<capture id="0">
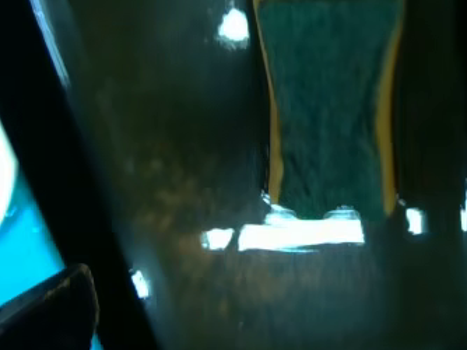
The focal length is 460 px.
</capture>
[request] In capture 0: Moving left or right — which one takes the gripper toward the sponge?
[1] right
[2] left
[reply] 1
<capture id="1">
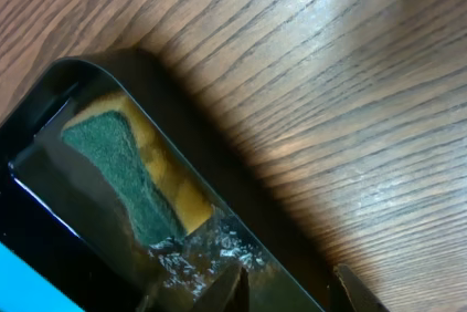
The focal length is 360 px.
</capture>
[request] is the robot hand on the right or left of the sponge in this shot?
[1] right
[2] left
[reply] 1
